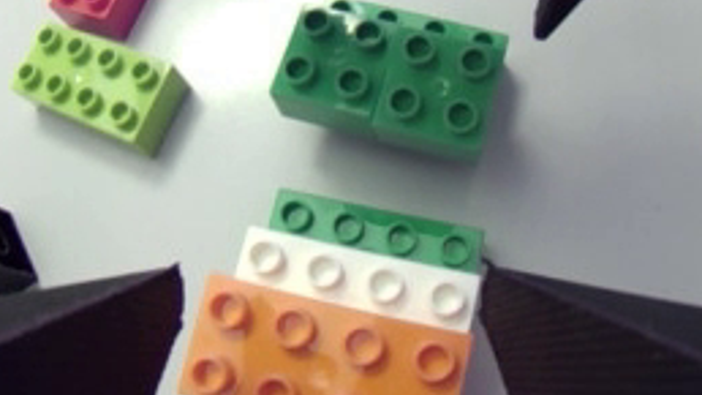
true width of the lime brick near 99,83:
32 millimeters
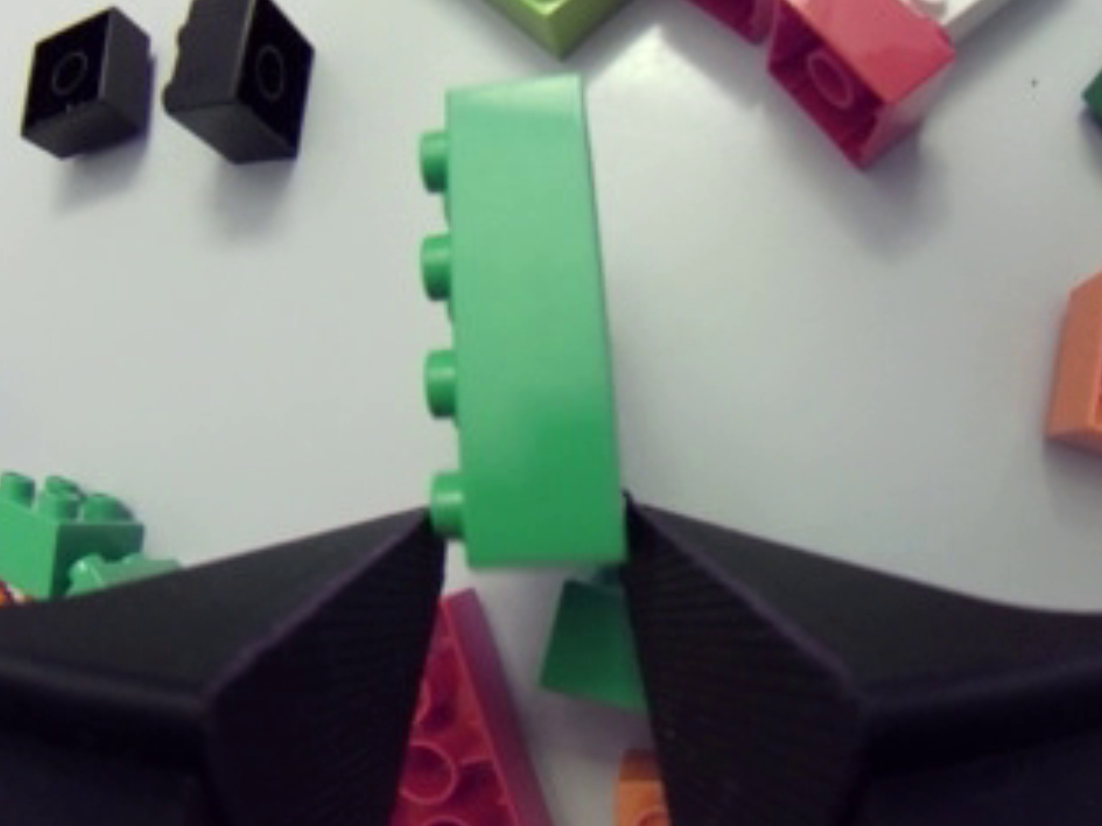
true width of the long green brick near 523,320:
22 millimeters
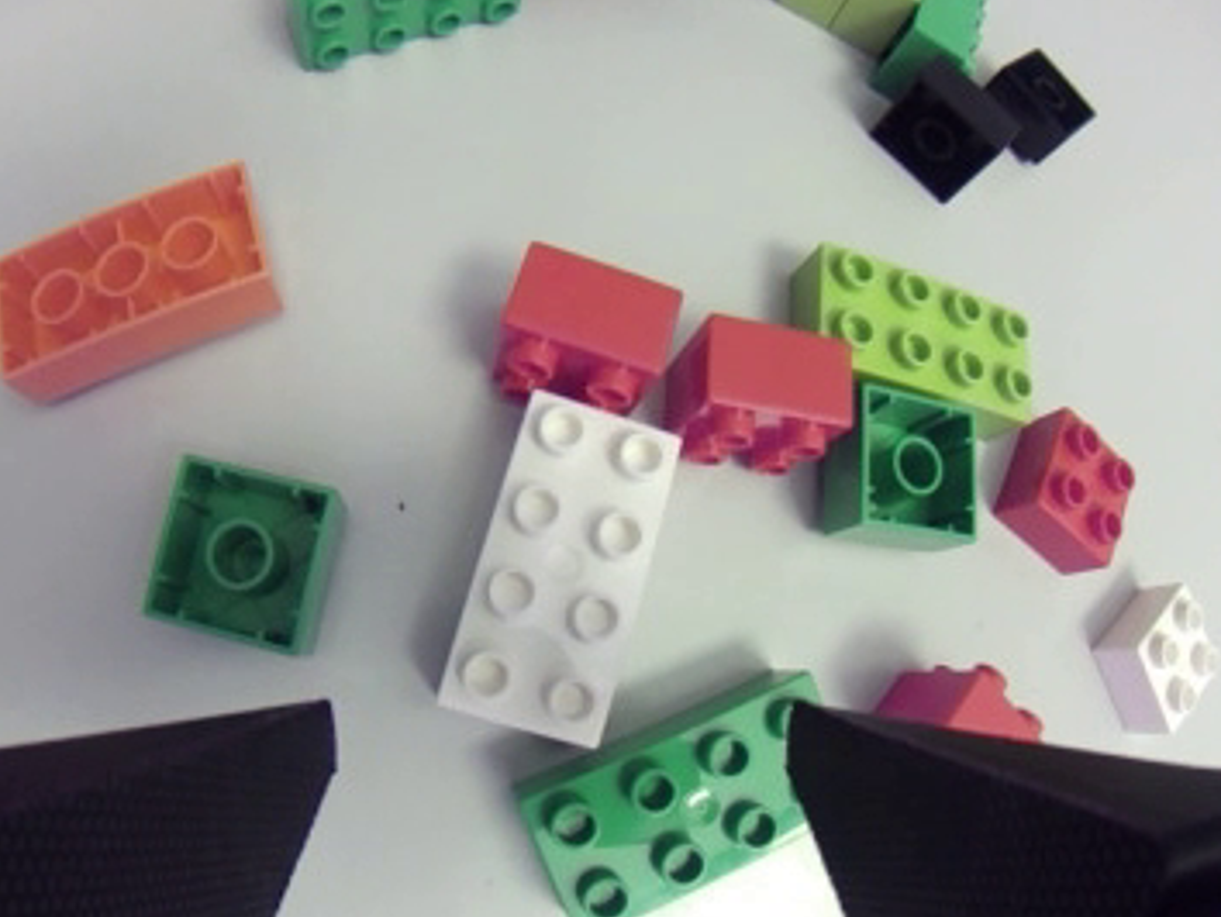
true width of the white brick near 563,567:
30 millimeters
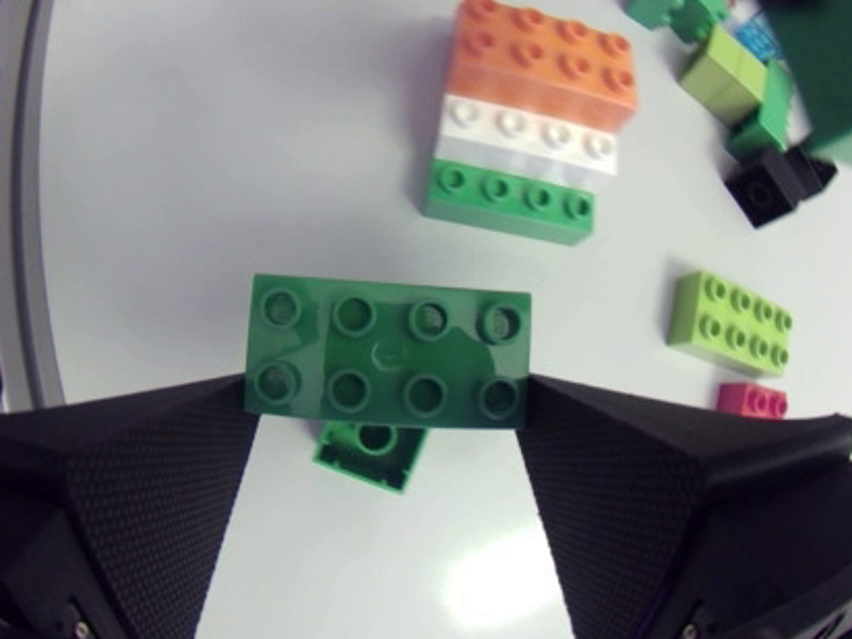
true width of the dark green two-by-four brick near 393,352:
33 millimeters
